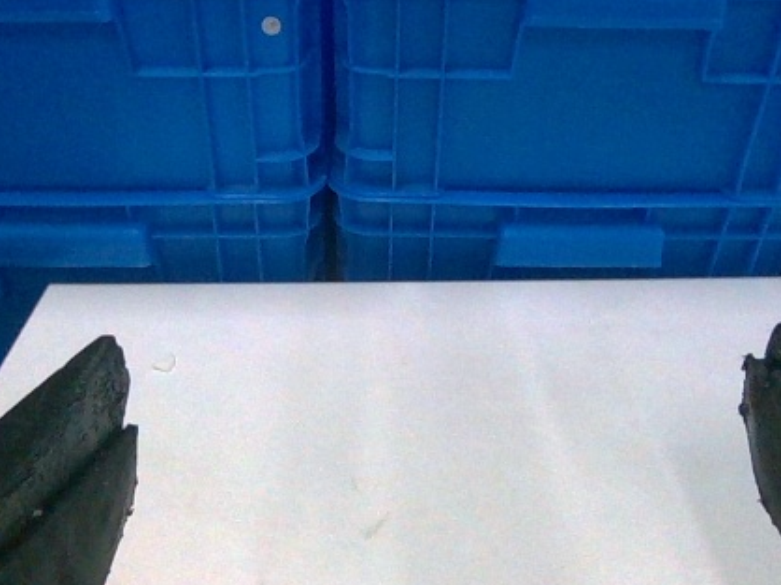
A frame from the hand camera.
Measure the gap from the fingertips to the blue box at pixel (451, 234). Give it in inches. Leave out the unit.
15.0

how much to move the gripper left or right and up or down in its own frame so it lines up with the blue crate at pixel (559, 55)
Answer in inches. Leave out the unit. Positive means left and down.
[-3.7, 3.0]

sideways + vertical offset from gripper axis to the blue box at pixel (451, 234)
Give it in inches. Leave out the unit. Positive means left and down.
[-1.5, 7.7]

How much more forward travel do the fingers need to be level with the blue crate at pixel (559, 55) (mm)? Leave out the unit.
325

